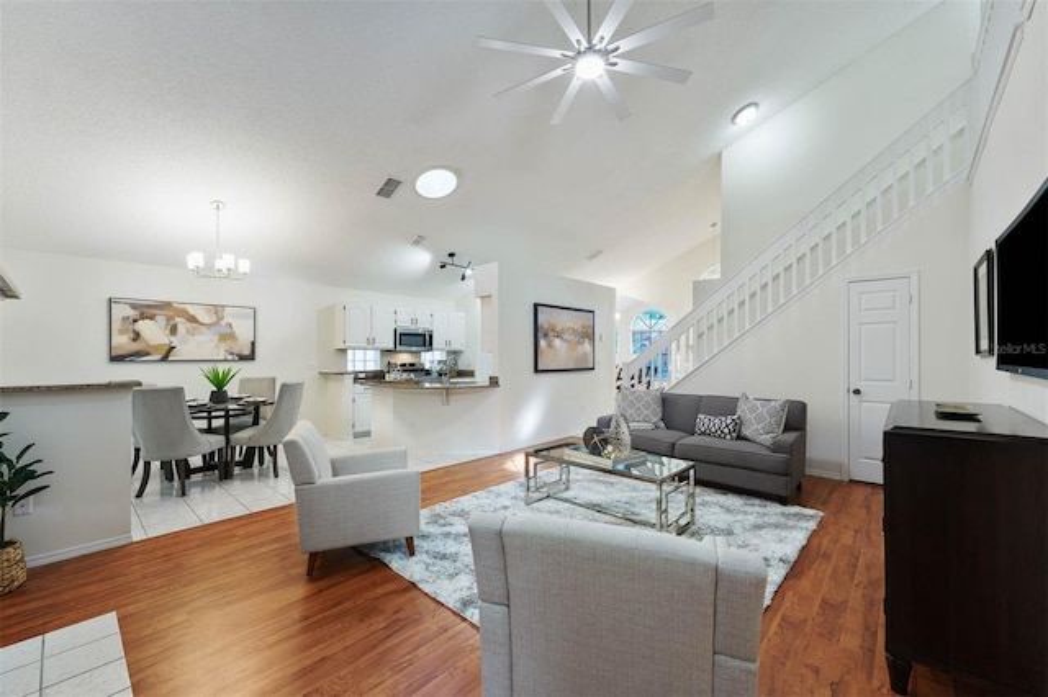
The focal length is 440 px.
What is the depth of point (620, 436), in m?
3.570
